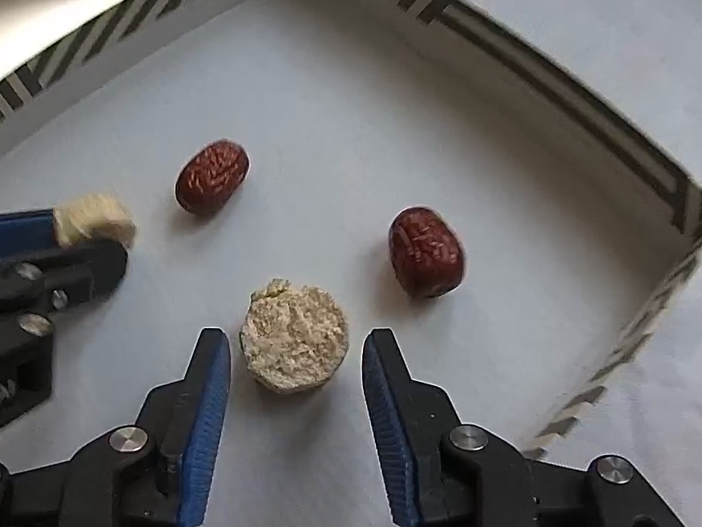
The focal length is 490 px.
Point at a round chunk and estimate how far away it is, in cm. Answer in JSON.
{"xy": [294, 334], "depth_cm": 11.9}
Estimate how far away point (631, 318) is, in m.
0.12
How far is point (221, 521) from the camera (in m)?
0.12
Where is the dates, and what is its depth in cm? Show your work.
Position in the image: (212, 176)
Edges: (185, 210), (237, 143)
Span in pixels = sqrt((237 - 185)^2 + (210 - 143)^2) = 85 px
Real span ≈ 2.9 cm
Distance from the camera = focal length * real span / span in pixels = 490 * 2.9 / 85 = 16.7 cm
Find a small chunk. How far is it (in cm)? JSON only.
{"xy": [96, 218], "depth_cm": 15.0}
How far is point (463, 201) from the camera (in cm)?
15.5
